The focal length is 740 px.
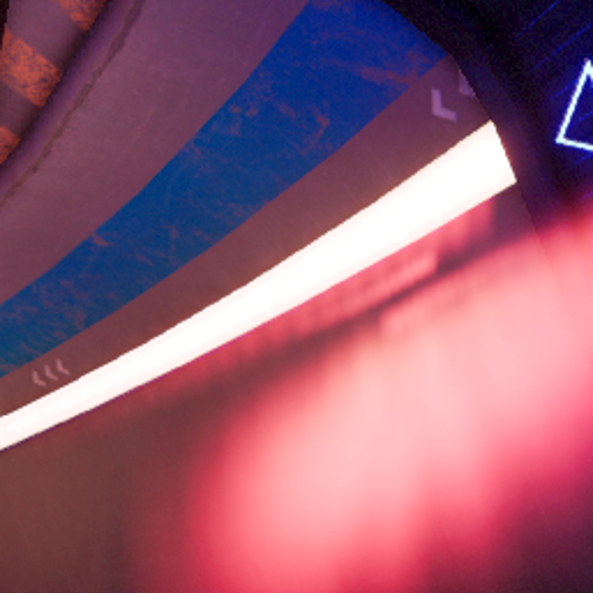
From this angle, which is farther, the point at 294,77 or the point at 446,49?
the point at 294,77

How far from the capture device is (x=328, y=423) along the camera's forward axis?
42.6ft

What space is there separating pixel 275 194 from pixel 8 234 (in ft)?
18.0

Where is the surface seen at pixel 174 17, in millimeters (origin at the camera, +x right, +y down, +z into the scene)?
(-1346, -3249, 8879)

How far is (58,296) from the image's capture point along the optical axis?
54.5 feet

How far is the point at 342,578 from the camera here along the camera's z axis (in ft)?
44.3

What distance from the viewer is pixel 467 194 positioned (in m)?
9.82

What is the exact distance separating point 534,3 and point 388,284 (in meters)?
4.96

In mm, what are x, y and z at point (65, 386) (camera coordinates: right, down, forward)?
(-5518, 2218, 19496)

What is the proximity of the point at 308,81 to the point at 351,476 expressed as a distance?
6.70m

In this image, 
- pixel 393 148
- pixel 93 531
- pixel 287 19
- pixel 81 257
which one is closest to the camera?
pixel 287 19

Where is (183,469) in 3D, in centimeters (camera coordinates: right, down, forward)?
(-230, 374, 1662)

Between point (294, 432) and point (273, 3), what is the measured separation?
7869 millimetres

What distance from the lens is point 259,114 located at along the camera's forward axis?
10504 mm

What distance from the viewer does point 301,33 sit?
8.91 meters

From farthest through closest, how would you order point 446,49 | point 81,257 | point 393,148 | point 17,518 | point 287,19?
point 17,518 > point 81,257 > point 393,148 > point 287,19 > point 446,49

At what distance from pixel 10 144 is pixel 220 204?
3.33m

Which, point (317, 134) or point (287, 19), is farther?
point (317, 134)

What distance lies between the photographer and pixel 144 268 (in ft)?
48.7

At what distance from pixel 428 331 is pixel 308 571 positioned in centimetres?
614

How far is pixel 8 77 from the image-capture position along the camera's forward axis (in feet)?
35.5

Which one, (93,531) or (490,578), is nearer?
(490,578)

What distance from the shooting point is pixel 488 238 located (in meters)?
9.16
